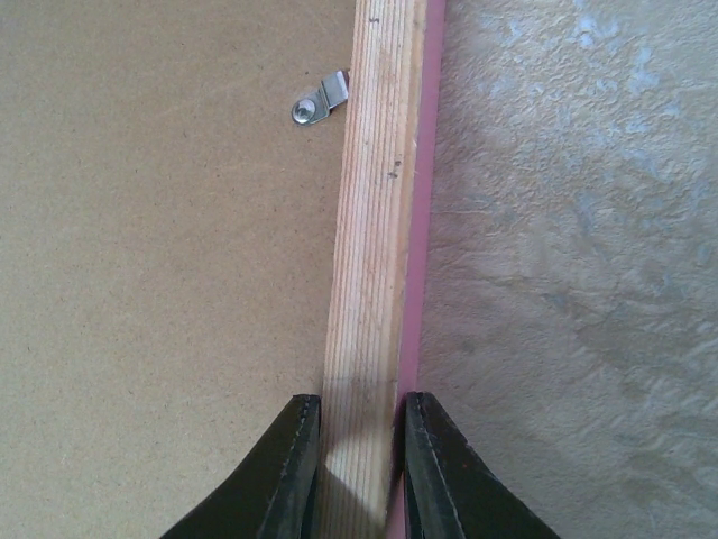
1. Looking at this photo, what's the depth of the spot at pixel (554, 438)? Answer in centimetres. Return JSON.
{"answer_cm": 9.1}
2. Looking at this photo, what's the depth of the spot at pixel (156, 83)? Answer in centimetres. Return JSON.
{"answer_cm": 13.2}
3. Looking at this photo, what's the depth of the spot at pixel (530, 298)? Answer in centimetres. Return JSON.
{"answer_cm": 9.5}
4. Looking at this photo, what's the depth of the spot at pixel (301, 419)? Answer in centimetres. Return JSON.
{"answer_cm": 8.0}
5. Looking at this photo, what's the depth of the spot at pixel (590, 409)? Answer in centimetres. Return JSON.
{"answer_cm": 8.9}
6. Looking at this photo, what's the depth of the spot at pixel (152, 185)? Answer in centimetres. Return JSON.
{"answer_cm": 13.0}
